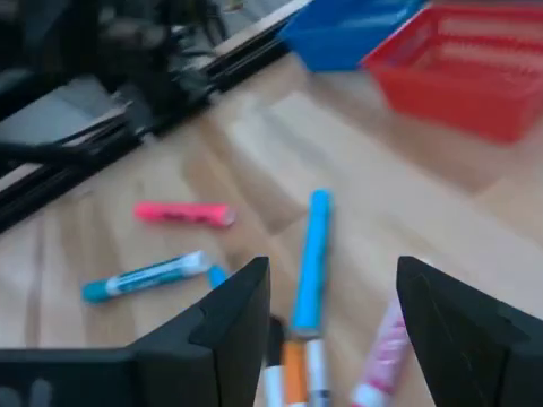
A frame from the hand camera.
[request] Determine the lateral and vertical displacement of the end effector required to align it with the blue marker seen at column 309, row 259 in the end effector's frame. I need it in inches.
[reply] left by 0.1 inches / down by 2.9 inches
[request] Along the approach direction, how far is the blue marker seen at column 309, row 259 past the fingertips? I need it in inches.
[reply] around 5.4 inches
